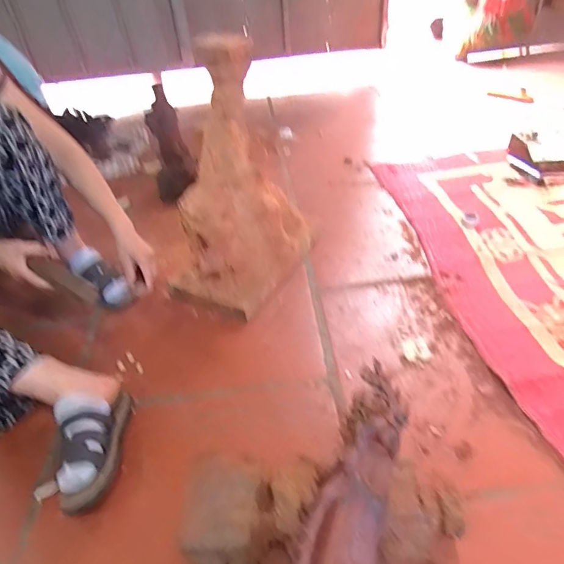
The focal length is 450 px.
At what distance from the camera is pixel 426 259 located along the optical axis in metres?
1.114

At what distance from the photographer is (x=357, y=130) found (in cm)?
182.3

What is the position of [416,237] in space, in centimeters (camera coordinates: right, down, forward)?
(35.7, -11.7, 118.4)

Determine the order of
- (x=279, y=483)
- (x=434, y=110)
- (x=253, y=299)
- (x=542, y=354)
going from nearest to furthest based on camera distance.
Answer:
1. (x=279, y=483)
2. (x=542, y=354)
3. (x=253, y=299)
4. (x=434, y=110)

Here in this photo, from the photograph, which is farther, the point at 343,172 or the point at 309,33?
the point at 309,33

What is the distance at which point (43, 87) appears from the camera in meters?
1.731

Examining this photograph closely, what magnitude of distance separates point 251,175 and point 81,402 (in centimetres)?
53.7

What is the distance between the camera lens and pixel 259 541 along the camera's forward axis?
567 millimetres

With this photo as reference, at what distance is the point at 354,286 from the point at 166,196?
741mm

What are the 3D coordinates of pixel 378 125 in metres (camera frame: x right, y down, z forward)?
(0.411, -0.665, 1.894)

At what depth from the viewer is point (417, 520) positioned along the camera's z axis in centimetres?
58.3

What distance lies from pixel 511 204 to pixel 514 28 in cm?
137.5

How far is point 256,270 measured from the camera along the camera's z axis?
1.051 meters

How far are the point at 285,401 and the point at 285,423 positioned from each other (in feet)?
0.160

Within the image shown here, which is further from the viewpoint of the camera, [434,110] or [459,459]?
[434,110]

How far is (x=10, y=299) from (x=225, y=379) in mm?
492

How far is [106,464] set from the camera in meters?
0.683

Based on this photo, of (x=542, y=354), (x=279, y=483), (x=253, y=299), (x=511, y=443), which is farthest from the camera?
(x=253, y=299)

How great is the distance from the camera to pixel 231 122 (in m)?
0.863

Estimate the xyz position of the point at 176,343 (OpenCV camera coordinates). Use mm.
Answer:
(-231, 135, 981)

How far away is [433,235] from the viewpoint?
1.183 meters

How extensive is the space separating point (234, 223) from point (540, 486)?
71.3cm

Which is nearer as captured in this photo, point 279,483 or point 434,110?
point 279,483
